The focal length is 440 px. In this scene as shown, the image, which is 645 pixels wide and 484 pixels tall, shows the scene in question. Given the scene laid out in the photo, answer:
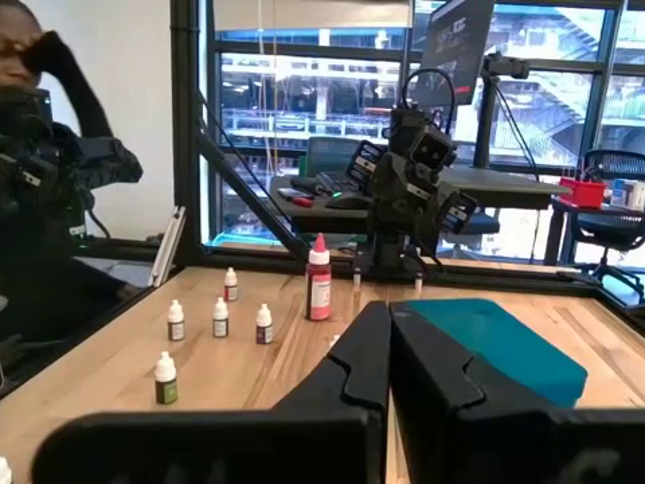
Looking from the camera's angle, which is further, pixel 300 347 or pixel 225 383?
pixel 300 347

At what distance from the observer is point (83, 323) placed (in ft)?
1.89

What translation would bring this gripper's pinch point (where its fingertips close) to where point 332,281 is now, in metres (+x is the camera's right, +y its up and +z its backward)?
(0.001, -0.050, -0.647)

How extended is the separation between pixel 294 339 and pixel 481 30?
89.8 centimetres

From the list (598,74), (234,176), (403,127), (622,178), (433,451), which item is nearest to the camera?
(433,451)

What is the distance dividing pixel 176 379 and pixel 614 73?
3.77 metres

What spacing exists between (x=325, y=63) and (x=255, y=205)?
2856 millimetres

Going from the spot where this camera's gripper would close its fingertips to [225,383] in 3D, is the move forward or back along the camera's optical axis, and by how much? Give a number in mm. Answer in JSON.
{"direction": "forward", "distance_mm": 340}

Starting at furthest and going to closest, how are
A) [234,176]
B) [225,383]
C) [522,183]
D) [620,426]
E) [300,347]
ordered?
[522,183], [234,176], [300,347], [225,383], [620,426]

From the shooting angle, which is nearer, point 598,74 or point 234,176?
point 234,176

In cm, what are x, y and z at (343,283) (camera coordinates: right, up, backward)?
(3.7, -7.0, -74.9)

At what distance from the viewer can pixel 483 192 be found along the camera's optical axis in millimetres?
1084

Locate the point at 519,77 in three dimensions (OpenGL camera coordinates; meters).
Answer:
(0.609, 0.509, -1.307)

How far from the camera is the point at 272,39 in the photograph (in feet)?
10.80

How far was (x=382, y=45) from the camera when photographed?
318.5 centimetres

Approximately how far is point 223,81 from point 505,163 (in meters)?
2.30

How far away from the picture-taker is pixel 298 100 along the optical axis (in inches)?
134.70

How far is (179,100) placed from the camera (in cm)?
73.6

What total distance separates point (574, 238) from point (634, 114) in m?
1.14

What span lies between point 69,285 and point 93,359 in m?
0.28

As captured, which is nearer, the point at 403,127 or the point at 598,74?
the point at 403,127

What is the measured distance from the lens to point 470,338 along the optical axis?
19.99 inches

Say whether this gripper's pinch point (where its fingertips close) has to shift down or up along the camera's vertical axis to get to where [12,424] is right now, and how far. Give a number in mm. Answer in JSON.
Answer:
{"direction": "down", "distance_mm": 134}

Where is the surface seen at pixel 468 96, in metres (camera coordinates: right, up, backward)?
(0.355, 0.354, -1.037)

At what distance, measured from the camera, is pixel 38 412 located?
0.40 m

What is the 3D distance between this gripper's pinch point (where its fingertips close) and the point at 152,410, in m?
0.36

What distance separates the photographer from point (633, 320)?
1.992ft
